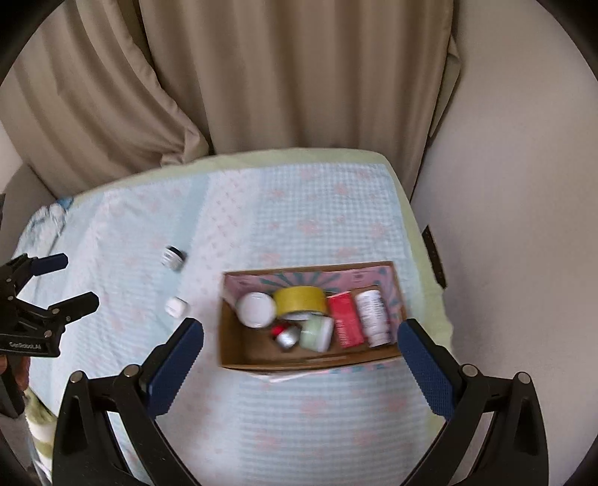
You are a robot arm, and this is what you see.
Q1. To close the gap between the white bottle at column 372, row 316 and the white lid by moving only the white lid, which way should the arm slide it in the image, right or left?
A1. right

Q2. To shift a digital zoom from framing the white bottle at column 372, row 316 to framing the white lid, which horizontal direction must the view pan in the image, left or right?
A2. left

